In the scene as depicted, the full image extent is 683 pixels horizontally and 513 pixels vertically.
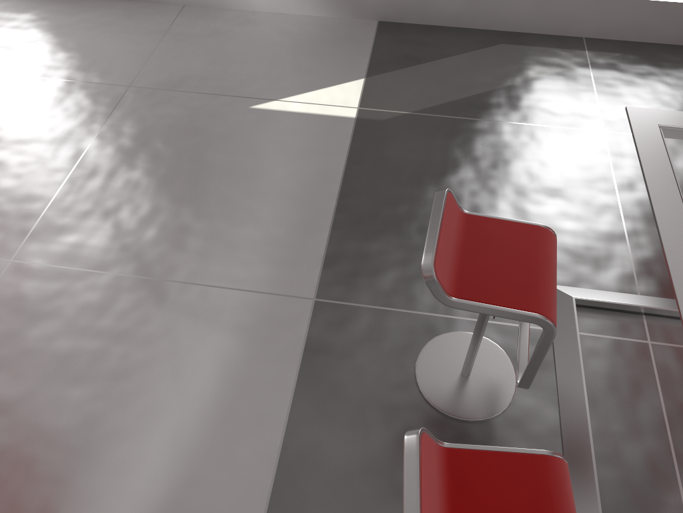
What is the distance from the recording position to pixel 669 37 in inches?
164

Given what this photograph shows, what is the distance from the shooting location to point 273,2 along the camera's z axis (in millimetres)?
4427

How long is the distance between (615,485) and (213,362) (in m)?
1.64

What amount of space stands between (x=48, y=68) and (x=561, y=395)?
148 inches

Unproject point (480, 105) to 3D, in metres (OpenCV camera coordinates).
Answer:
(0.87, -0.95, 3.72)

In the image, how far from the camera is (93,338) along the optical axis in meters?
2.59

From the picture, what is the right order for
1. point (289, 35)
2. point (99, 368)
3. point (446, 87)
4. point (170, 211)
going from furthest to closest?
point (289, 35)
point (446, 87)
point (170, 211)
point (99, 368)

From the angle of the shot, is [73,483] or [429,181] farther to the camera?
[429,181]

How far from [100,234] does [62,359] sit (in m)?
0.73

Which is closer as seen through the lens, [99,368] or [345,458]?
[345,458]

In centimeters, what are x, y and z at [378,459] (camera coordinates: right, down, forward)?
(14, 77, 224)

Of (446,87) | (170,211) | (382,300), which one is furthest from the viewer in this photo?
(446,87)

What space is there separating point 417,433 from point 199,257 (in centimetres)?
177

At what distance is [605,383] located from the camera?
246 cm

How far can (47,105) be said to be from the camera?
12.2 feet

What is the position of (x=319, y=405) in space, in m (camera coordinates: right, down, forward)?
(-0.09, 0.60, 2.39)

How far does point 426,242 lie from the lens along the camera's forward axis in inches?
72.2

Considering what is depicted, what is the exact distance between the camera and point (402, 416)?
7.73ft

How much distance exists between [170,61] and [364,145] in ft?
5.18

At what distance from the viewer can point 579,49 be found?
4.16 meters

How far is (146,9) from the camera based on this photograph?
452cm

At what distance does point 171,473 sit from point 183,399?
0.30 metres

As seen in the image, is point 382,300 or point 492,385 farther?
point 382,300
